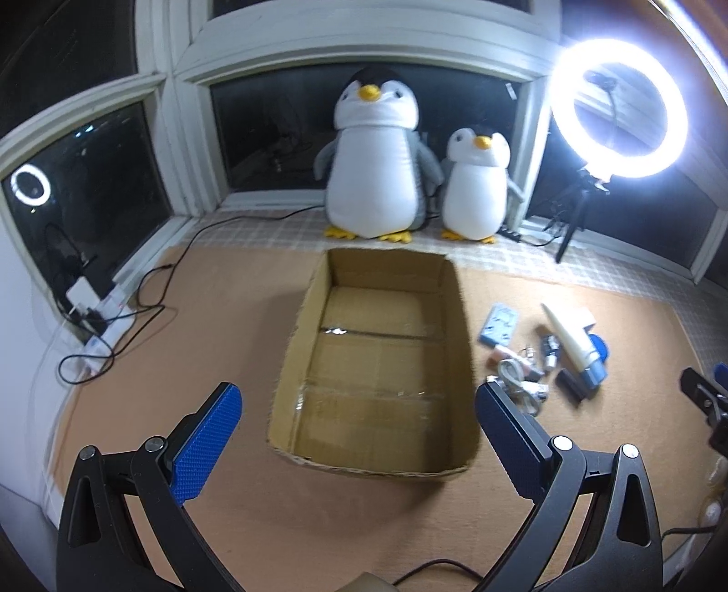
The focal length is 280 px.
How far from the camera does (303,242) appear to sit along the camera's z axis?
481 millimetres

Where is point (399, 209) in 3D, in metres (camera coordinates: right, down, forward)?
(0.066, -0.152, 0.433)

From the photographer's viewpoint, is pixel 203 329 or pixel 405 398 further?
pixel 203 329

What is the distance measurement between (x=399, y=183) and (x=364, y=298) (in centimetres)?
19.4

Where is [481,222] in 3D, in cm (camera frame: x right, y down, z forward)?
(21.2, -13.9, 43.7)

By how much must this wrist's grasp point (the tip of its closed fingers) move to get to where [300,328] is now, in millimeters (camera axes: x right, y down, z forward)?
(-58, -10, 144)

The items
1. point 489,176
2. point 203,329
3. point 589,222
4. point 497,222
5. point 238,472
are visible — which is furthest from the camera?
point 589,222

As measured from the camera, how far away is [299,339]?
0.272m

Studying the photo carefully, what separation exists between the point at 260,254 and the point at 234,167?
29.3 cm

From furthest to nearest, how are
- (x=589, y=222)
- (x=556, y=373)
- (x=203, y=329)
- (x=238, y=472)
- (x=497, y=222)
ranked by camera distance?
(x=589, y=222), (x=497, y=222), (x=203, y=329), (x=556, y=373), (x=238, y=472)

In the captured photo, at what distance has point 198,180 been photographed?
52.0 cm

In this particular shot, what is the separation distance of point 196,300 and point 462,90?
0.583 m

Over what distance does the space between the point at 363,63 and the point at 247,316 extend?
0.478 metres

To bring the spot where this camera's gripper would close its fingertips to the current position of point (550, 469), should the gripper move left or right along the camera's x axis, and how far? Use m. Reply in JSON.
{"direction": "right", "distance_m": 0.054}

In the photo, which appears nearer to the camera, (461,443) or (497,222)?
(461,443)

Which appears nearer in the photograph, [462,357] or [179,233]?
[462,357]

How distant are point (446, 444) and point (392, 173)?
0.376 meters

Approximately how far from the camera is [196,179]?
518mm

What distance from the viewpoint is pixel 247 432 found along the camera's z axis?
9.83 inches

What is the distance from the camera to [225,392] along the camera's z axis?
93 mm

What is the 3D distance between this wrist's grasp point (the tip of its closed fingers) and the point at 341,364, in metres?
0.177

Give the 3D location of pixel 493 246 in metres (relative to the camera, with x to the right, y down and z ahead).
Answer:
(0.252, -0.106, 0.473)

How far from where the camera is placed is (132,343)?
32.0 cm

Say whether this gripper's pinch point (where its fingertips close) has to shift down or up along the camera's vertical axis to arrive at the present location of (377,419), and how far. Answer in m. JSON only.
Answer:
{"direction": "down", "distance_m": 0.079}

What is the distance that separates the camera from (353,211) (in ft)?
1.450

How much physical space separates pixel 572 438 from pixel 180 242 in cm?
74.1

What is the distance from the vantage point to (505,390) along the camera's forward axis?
26.7 cm
